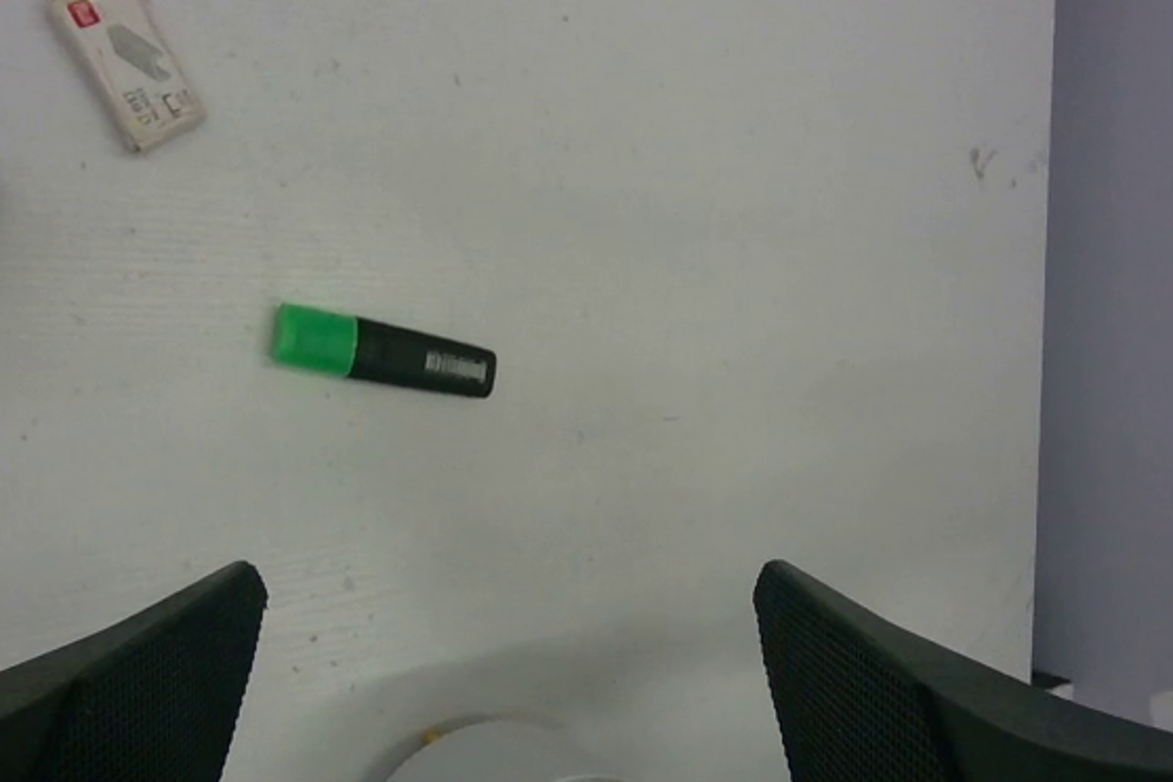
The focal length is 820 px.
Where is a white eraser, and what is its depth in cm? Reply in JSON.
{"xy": [125, 62], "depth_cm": 30.2}
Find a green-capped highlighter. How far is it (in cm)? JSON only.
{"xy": [379, 352], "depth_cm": 36.4}
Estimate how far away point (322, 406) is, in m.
0.369
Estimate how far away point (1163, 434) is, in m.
0.650
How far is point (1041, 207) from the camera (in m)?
0.654
